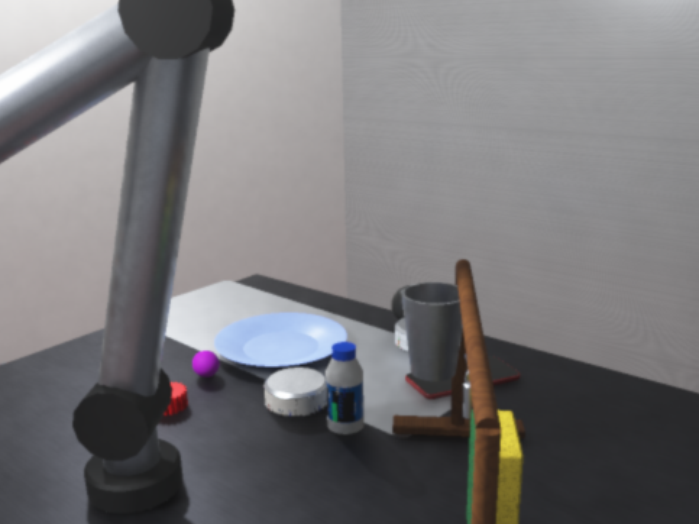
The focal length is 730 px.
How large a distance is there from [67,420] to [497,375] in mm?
591

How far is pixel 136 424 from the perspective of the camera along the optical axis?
726 mm

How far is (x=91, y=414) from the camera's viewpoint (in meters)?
0.73

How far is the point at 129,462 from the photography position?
757mm

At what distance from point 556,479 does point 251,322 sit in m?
0.59

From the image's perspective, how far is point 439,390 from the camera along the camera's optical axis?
3.260ft

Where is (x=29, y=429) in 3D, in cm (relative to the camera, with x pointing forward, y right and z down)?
(92.5, -41.6, 21.7)

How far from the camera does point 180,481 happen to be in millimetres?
793

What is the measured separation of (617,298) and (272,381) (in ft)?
2.35

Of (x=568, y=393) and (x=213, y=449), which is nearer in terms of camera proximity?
(x=213, y=449)

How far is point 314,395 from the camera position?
0.94 meters

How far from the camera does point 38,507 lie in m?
0.77

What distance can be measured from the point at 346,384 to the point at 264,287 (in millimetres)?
585

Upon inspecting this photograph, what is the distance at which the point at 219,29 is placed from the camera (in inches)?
25.14

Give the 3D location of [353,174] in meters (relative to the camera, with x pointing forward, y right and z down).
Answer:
(1.684, 0.009, -0.200)
